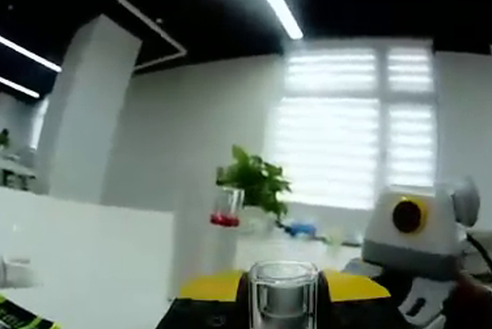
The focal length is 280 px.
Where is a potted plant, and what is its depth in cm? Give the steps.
Position in the image: (253, 174)
Edge pixels: (233, 147), (277, 223)
Span in pixels = √((277 − 233)² + (223 − 147)²) = 88 px
Physical span ≈ 39.0 cm
Depth = focal length × physical span ÷ span in pixels = 280 × 39.0 ÷ 88 = 124.1 cm
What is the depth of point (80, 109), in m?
2.256
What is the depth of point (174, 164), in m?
3.077
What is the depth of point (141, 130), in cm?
341.4
